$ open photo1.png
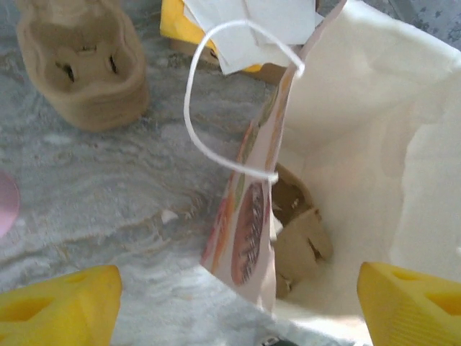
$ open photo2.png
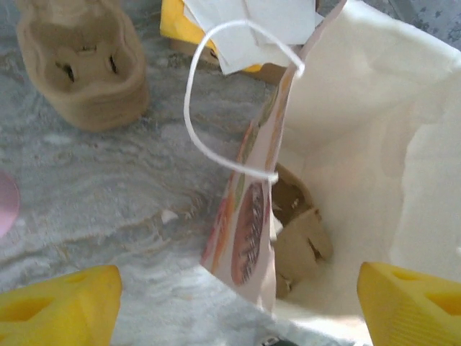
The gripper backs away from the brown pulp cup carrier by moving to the right.
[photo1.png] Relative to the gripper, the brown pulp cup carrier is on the left.
